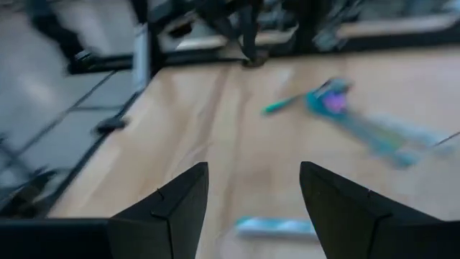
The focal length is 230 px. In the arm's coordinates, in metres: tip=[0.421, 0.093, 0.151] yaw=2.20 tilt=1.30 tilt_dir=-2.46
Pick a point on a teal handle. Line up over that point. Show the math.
Teal handle: pixel (277, 228)
Spot straight below the gripper: below the picture
Error right in the picture ≈ 0.011 m
Error up in the picture ≈ 0.050 m
Picture right, in the arm's axes = (cos(yaw), sin(yaw)) = (cos(2.20), sin(2.20)) = (-0.589, 0.808)
Picture up, in the arm's axes = (-sin(yaw), cos(yaw)) = (-0.808, -0.589)
Move = error right * picture right + error up * picture up = 0.011 * (-0.589, 0.808) + 0.050 * (-0.808, -0.589) = (-0.047, -0.021) m
Goal = tip + move = (0.421, 0.093) + (-0.047, -0.021) = (0.374, 0.072) m
Length of the move = sqrt((-0.047)^2 + (-0.021)^2) = 0.051 m
Lined up already (within 0.02 m)? 0.051 >= 0.02, so no
